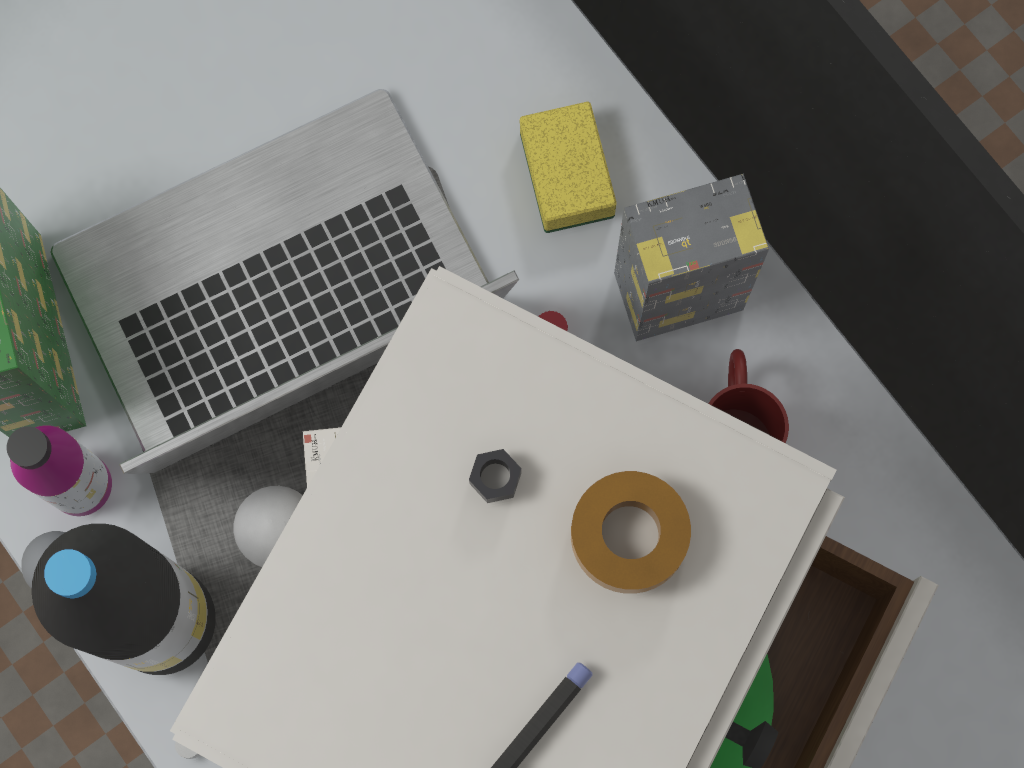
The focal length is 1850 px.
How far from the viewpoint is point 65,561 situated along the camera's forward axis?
1.197m

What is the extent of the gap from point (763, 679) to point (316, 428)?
50.4cm

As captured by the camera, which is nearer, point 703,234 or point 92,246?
point 703,234

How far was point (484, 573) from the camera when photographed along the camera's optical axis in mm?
1018

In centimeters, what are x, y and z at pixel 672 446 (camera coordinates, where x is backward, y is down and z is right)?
(-103.3, 3.5, 9.0)

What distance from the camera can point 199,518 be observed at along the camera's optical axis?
4.976 feet

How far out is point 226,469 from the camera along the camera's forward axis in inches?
60.07

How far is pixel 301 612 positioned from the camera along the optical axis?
3.328 ft

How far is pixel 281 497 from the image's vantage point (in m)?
1.460

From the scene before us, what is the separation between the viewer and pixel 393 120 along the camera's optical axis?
1.580 metres

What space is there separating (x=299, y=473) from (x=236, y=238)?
207mm

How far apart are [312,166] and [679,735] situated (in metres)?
0.732

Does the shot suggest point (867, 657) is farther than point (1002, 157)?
No

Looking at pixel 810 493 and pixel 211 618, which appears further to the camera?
pixel 211 618

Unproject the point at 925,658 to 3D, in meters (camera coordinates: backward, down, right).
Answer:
(-1.488, 0.220, 0.332)

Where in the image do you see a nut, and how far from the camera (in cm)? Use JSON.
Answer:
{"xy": [487, 461], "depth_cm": 101.9}

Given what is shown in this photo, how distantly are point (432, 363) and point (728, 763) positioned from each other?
13.07 inches

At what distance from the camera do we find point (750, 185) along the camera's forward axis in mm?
1892
